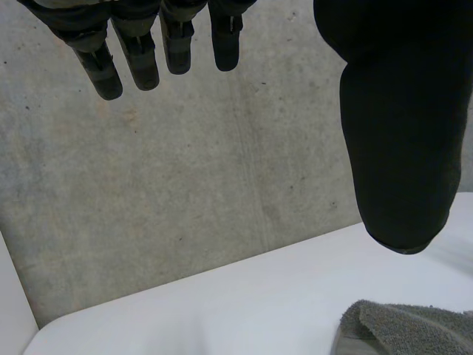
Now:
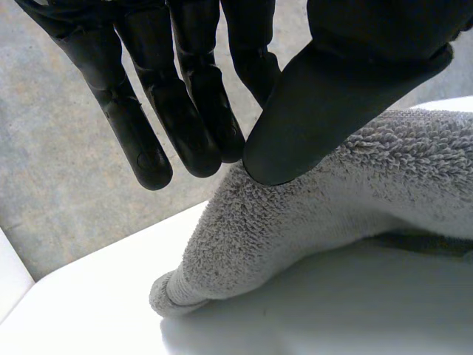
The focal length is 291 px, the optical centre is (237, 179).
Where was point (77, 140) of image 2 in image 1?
[107, 188]
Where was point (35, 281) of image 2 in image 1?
[39, 327]
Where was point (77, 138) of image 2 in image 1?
[108, 186]
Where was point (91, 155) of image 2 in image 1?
[119, 205]
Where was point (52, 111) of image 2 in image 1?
[89, 156]
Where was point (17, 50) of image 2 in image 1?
[66, 93]
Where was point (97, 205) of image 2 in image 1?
[115, 255]
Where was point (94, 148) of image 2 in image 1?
[124, 198]
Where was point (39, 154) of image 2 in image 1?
[67, 198]
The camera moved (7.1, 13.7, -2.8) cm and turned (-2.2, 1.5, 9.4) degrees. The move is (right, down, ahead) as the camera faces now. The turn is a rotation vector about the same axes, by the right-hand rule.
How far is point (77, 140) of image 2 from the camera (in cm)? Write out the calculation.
In image 1: (107, 188)
Lens distortion: small
With the camera's turn undone = (107, 188) rotated by (2.2, -1.5, -9.4) degrees = (100, 199)
Disparity in y = 199 - 140 = 59 px
Pixels from centre = 199 - 179 = 20 px
Depth = (focal length * move down - pixels from centre * move ahead) / disparity = (291 * 13.7 - 20 * (-2.8)) / 59 = (3986.7 - (-56)) / 59 = 4042.7 / 59 = 68.5 cm
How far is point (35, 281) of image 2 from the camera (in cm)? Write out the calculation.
In image 1: (39, 327)
Lens distortion: small
With the camera's turn undone = (39, 327) rotated by (2.2, -1.5, -9.4) degrees = (58, 346)
Disparity in y = 346 - 281 = 65 px
Pixels from centre = 346 - 179 = 167 px
Depth = (focal length * move down - pixels from centre * move ahead) / disparity = (291 * 13.7 - 167 * (-2.8)) / 65 = (3986.7 - (-467.6)) / 65 = 4454.3 / 65 = 68.5 cm
